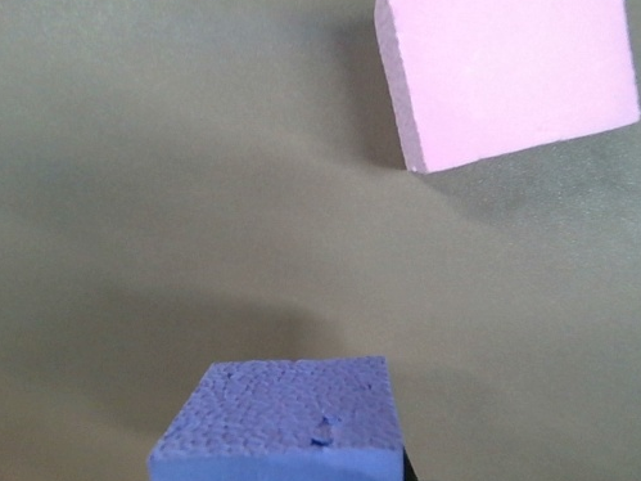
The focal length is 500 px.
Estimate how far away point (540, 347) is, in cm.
21.4
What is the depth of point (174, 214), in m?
0.211
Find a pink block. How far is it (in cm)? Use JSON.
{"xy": [508, 55], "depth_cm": 13.7}
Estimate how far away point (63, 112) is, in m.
0.205
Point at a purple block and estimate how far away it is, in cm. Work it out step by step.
Position in the image: (276, 468)
Endpoints: (149, 466), (402, 466)
Size in pixels = 402 - 149 = 253 px
True size ≈ 5.8 cm
Distance = focal length × true size / size in pixels = 500 × 5.8 / 253 = 11.5 cm
